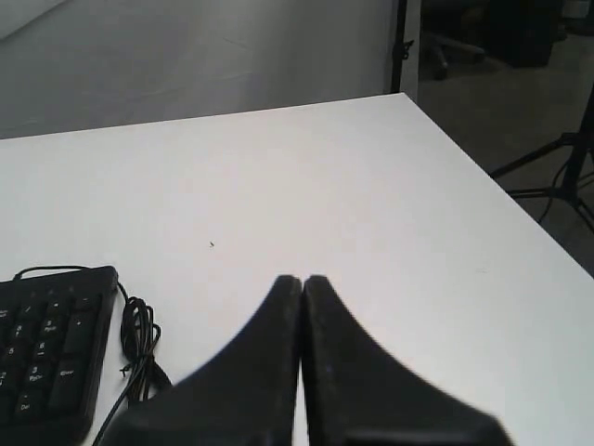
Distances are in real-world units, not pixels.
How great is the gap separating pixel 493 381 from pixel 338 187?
0.772 ft

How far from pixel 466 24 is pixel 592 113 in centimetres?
182.8

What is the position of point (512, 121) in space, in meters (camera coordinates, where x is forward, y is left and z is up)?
(1.998, -0.939, 0.360)

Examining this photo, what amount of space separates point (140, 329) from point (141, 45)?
72.7 cm

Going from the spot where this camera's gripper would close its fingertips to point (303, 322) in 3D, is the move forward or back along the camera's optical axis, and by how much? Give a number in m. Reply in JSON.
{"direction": "back", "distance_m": 0.024}

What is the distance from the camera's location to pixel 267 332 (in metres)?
0.085

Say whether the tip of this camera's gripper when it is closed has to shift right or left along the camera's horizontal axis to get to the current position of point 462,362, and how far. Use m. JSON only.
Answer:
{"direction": "right", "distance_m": 0.106}

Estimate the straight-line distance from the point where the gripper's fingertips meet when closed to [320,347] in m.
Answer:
0.042

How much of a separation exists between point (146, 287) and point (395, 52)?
80.4 cm

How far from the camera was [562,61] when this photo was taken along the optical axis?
8.411 ft

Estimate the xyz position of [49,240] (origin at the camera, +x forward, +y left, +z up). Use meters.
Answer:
(0.425, 0.227, -0.033)

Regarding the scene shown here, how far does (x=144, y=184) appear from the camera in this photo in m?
0.495

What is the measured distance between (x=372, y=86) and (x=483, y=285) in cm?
75.5

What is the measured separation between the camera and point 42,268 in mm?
390

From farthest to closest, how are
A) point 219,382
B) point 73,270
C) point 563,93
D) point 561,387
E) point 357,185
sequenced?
point 563,93, point 357,185, point 73,270, point 561,387, point 219,382

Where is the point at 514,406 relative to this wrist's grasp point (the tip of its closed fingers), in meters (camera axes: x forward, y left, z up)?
(0.152, -0.127, -0.085)

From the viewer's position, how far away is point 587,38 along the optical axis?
113.40 inches

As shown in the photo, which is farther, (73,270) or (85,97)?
(85,97)

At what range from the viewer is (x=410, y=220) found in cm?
41.5

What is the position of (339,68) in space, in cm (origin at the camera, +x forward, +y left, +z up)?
(98.9, -9.3, 29.4)

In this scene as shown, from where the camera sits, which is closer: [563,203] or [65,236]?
[65,236]

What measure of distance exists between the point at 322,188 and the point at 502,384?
0.245m

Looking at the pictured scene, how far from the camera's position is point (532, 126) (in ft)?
6.399

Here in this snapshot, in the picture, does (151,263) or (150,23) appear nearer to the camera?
(151,263)

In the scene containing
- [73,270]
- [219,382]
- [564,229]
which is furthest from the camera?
[564,229]

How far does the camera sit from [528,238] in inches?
15.22

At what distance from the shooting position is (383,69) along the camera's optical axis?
39.90 inches
